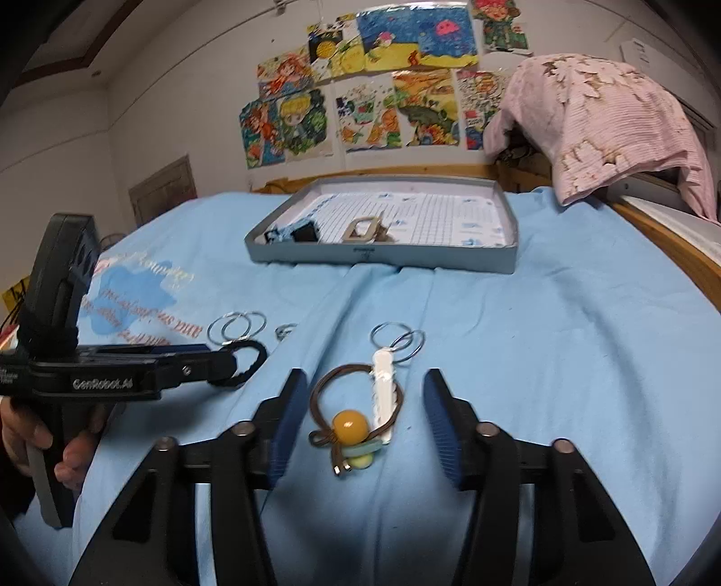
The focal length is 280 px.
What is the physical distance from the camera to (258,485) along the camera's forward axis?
0.206ft

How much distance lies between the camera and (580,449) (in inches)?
3.17

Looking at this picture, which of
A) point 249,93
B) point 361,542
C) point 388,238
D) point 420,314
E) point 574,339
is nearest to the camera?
point 361,542

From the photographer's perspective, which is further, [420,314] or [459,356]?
[420,314]

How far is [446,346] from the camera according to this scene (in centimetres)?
17.0

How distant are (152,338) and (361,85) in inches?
48.46

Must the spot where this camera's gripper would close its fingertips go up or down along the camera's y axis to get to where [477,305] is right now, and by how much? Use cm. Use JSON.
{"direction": "up", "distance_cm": 3.5}

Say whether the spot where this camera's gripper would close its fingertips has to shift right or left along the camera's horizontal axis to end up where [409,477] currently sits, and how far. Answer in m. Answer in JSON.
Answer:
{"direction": "right", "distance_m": 0.019}

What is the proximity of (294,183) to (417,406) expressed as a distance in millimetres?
1313

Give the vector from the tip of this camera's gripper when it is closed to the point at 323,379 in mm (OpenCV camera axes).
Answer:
(-25, 9, 33)

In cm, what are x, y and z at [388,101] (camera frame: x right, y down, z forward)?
(10.8, -86.5, 94.9)

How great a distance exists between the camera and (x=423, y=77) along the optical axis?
0.851 metres

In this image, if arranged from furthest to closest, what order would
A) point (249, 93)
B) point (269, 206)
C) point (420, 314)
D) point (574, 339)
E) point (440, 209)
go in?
point (249, 93), point (269, 206), point (440, 209), point (420, 314), point (574, 339)

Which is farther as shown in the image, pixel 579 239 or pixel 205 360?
pixel 579 239

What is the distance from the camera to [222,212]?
463mm

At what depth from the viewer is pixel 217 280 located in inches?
13.03

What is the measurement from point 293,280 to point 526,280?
9.58 inches

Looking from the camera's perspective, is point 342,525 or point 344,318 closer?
point 342,525

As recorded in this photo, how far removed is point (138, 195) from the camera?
5.139 feet

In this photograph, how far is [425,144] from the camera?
1019 mm

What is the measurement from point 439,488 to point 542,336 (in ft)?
0.379

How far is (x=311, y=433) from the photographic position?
125 millimetres

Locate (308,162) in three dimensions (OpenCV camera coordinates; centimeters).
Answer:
(-25.8, -67.9, 118.6)

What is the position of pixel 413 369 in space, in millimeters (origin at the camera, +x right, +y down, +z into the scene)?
(30, 39, 161)

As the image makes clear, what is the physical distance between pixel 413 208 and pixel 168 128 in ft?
6.153

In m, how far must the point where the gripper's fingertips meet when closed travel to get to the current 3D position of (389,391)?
0.022

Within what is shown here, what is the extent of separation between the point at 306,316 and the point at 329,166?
1146mm
